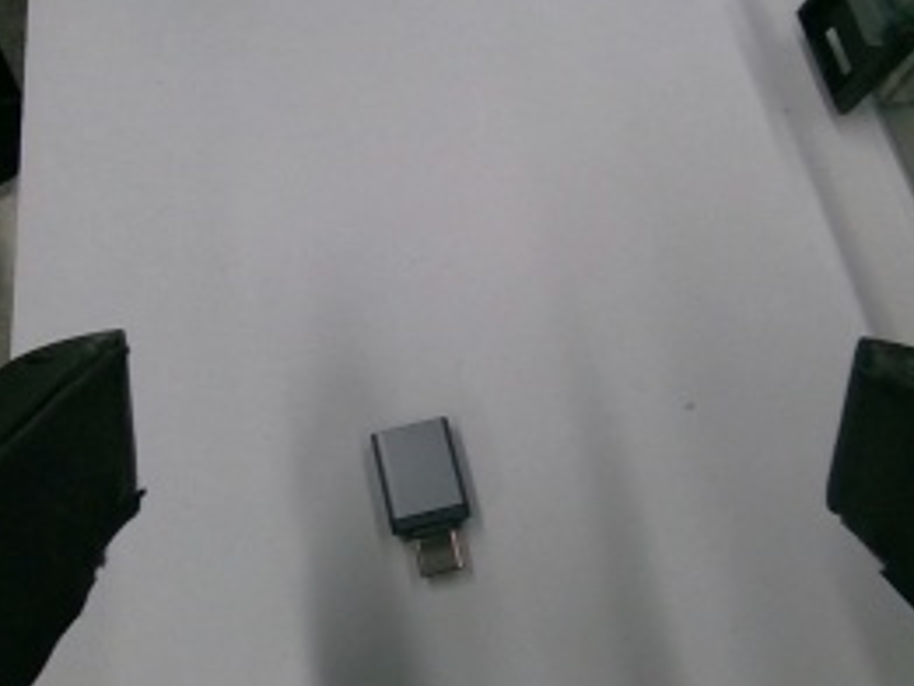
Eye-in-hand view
- the small grey USB adapter depth (from camera): 13 centimetres
